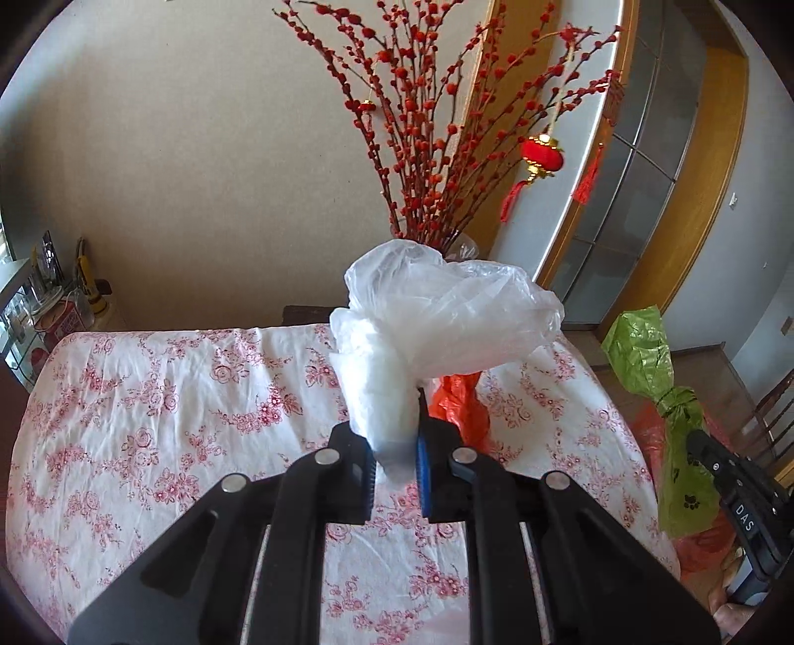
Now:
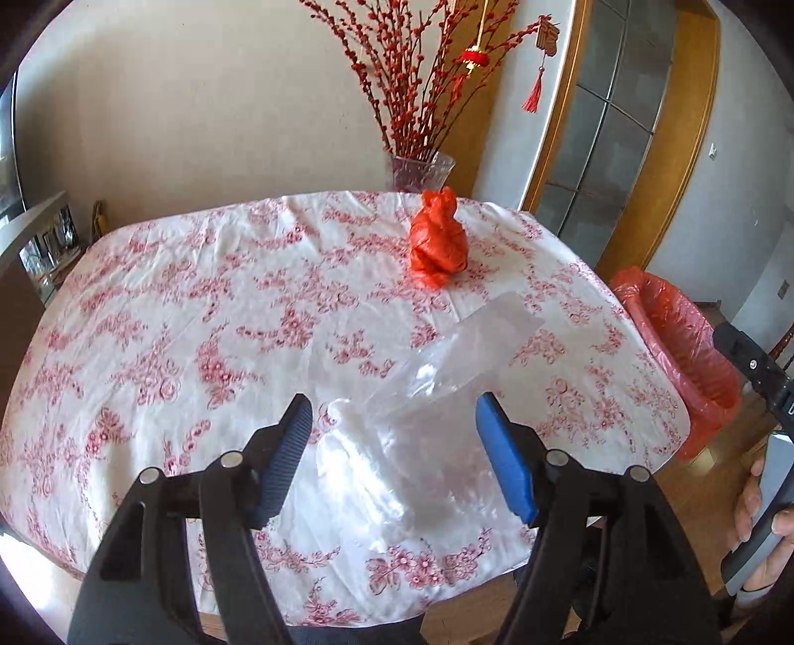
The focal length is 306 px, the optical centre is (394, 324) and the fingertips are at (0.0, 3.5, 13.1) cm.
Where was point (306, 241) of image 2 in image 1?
[285, 424]
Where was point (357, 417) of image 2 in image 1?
out of view
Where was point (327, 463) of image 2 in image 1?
out of view
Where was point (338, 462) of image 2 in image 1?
out of view
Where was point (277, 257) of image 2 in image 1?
[249, 448]
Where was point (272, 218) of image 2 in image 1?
[243, 374]
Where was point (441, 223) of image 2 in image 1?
[461, 408]
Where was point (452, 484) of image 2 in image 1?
out of view
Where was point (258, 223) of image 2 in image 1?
[225, 381]
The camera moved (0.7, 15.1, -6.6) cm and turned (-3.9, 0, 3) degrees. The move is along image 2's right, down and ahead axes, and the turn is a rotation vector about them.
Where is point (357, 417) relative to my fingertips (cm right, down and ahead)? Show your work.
Match in image 1: out of view, so can't triangulate
Depth: about 14.8 cm
Right of the camera: about -1.8 cm
Down from the camera: about 4.7 cm
From the fingertips = (right, down, depth) - fingertips = (-1.8, 4.7, 14.8) - (0.0, 3.5, 13.1) = (-1.8, 1.2, 1.7) cm
Is that point where the fingertips would close? maybe
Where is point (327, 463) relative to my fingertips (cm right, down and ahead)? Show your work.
Match in image 1: out of view, so can't triangulate
Depth: about 15.0 cm
Right of the camera: about -3.6 cm
Down from the camera: about 7.5 cm
From the fingertips = (right, down, depth) - fingertips = (-3.6, 7.5, 15.0) - (0.0, 3.5, 13.1) = (-3.6, 4.0, 1.9) cm
Is that point where the fingertips would close? no
